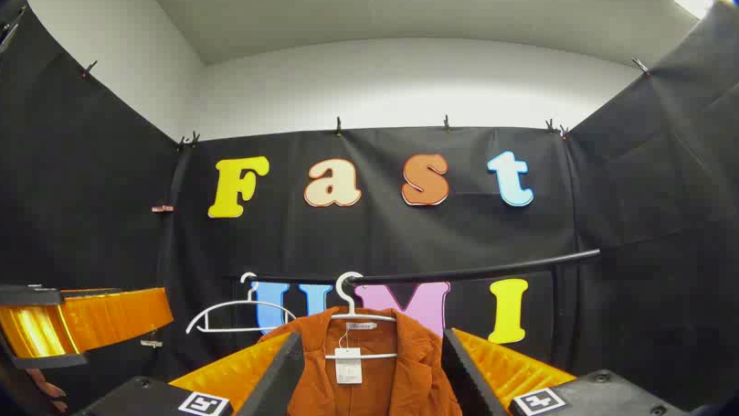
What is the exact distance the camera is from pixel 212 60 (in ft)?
6.71

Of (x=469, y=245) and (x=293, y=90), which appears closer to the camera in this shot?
(x=469, y=245)

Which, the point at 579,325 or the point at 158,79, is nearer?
the point at 579,325

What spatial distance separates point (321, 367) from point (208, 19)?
8.372 ft

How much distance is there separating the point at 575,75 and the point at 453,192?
7.057 ft

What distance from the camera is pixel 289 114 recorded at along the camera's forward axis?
6.048 feet

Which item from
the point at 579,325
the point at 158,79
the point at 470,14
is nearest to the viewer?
the point at 579,325

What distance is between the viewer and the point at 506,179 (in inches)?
45.52

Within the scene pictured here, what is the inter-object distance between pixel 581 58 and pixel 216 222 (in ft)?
11.27

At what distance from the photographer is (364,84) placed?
6.259ft

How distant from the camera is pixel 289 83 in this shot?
76.58 inches

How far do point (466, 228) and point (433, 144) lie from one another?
441mm

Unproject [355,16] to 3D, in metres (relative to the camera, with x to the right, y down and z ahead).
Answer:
(-0.107, -1.678, 1.801)

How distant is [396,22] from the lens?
1.89m

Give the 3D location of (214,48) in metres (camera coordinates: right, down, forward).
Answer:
(-1.349, -1.546, 1.907)

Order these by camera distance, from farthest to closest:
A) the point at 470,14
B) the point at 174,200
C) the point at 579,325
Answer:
the point at 470,14
the point at 174,200
the point at 579,325

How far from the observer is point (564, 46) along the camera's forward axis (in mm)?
1961

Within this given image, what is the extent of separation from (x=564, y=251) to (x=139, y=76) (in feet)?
8.79

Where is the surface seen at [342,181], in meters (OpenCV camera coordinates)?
(-0.112, -0.122, 1.183)

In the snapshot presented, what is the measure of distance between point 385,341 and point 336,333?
9.5 centimetres

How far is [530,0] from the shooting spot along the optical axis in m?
1.49

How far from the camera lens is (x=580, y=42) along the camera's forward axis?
185.1cm

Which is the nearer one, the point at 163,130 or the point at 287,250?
the point at 287,250
